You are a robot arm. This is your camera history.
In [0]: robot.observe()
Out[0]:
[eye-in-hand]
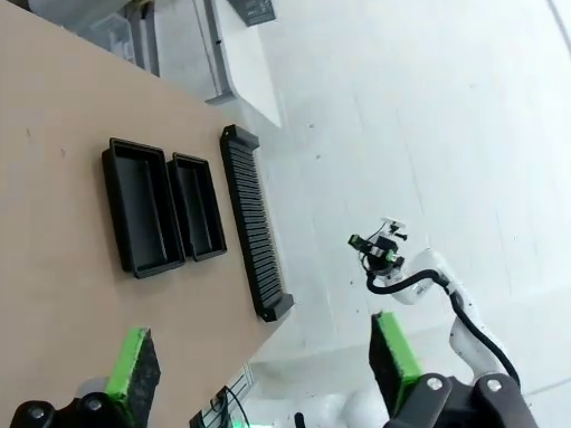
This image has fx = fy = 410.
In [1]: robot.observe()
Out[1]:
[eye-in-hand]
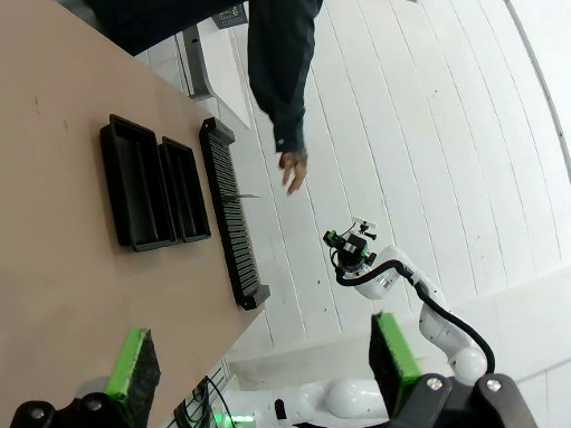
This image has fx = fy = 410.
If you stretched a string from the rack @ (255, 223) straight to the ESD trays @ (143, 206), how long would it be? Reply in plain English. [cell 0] The direct distance between the rack @ (255, 223) and the ESD trays @ (143, 206) works out to 44.0 cm.
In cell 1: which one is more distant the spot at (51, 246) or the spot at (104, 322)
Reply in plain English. Between the spot at (51, 246) and the spot at (104, 322), the more distant from the lens is the spot at (104, 322).
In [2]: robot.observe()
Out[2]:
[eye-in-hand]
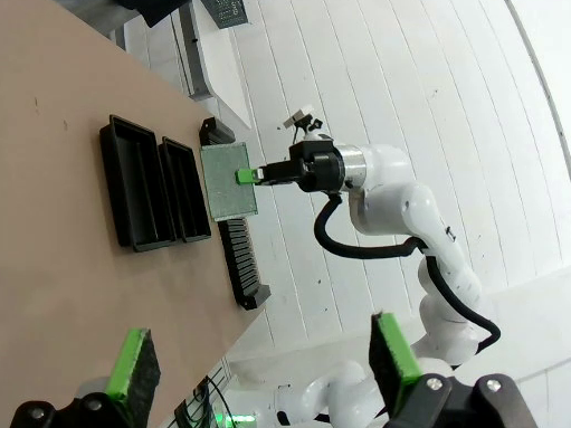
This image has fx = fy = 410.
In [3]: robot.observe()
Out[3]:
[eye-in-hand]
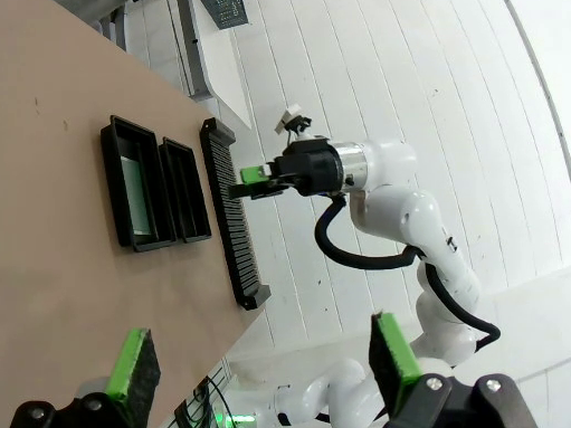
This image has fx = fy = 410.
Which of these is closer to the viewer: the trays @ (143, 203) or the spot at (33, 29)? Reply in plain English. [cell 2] When the trays @ (143, 203) and the spot at (33, 29) are compared by distance to the camera, the closer is the spot at (33, 29).
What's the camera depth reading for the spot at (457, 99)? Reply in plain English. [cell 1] The camera is separated from the spot at (457, 99) by 200.4 cm.
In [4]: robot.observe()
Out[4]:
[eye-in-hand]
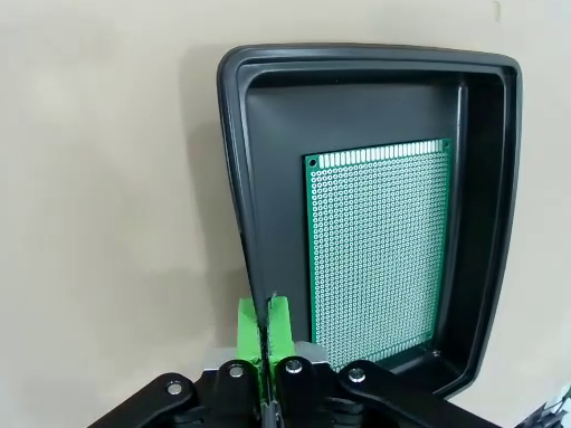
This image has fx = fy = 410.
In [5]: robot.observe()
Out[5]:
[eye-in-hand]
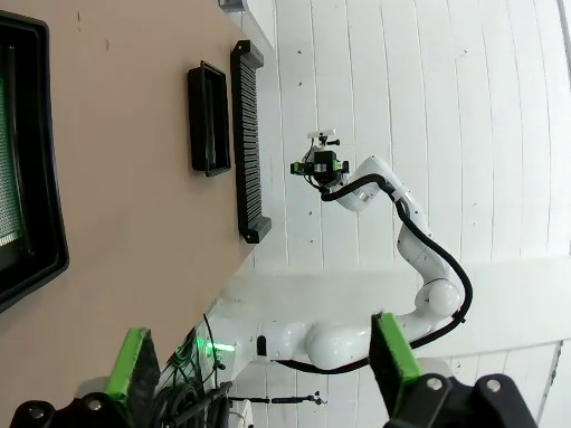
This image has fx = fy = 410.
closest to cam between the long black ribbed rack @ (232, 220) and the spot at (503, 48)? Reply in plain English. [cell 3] The nearer to the camera, of the long black ribbed rack @ (232, 220) and the spot at (503, 48), is the long black ribbed rack @ (232, 220).
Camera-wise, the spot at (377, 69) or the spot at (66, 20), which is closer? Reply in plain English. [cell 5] The spot at (377, 69) and the spot at (66, 20) differ in depth, and the closer of them is the spot at (66, 20).
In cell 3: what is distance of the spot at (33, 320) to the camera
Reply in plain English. The camera is separated from the spot at (33, 320) by 31.6 cm.
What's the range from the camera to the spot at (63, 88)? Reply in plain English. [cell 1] The camera sees the spot at (63, 88) at a depth of 43.5 cm.
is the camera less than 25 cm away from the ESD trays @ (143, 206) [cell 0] no
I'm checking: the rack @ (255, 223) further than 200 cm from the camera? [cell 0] no
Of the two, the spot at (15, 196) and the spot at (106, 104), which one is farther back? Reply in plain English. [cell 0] Of the spot at (15, 196) and the spot at (106, 104), the one with the larger depth is the spot at (106, 104).
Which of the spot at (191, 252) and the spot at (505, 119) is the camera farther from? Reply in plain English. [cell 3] Between the spot at (191, 252) and the spot at (505, 119), the one lying at greater depth is the spot at (505, 119).
